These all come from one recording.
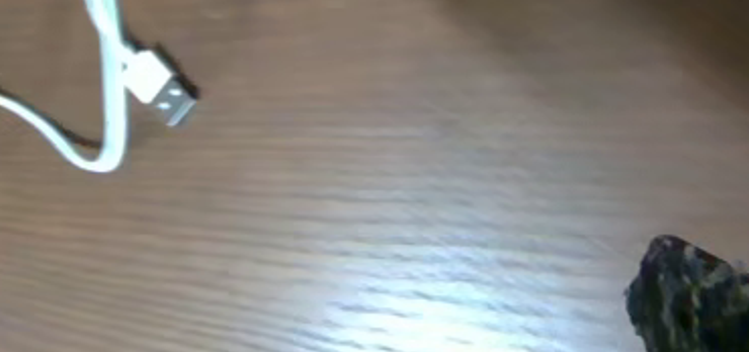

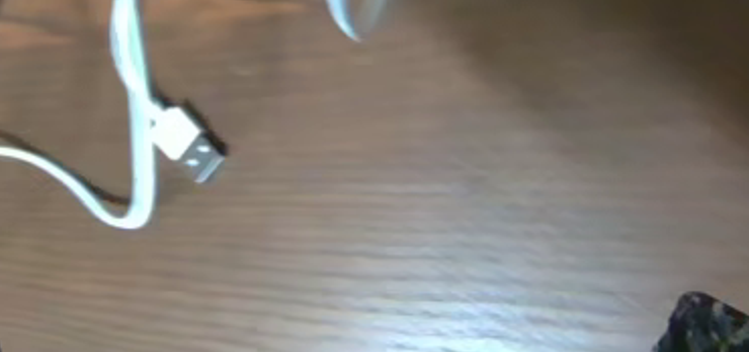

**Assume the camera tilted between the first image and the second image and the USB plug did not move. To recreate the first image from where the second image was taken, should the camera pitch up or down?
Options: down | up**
down

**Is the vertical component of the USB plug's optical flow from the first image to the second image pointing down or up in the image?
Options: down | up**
down

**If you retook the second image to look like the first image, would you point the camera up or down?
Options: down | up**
down

